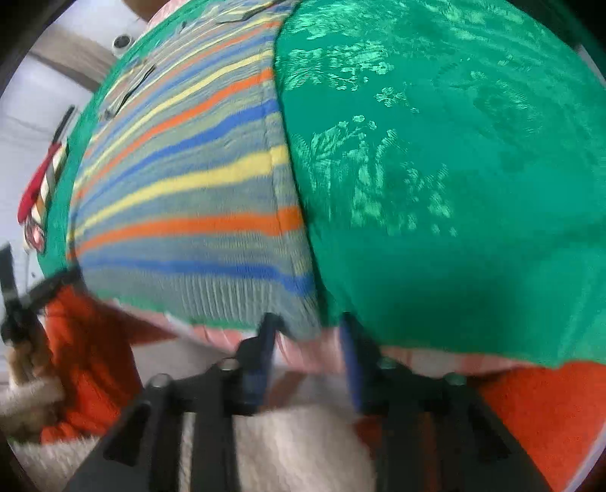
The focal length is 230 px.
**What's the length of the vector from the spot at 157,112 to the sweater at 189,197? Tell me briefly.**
Somewhere around 108 mm.

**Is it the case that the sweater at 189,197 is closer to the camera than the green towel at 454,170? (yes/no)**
no

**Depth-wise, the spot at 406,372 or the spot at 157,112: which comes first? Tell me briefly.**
The spot at 406,372, I think.

